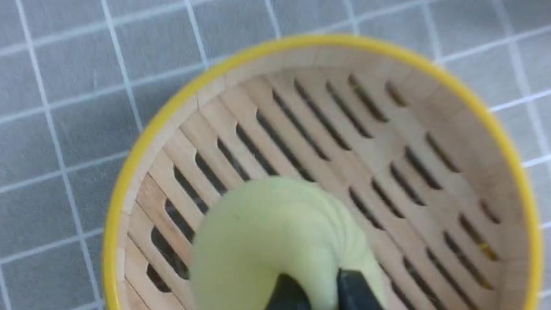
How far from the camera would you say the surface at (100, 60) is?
~15.0in
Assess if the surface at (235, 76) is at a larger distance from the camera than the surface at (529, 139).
no
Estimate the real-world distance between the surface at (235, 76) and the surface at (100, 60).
~4.3in
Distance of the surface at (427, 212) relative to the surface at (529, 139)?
~5.0in
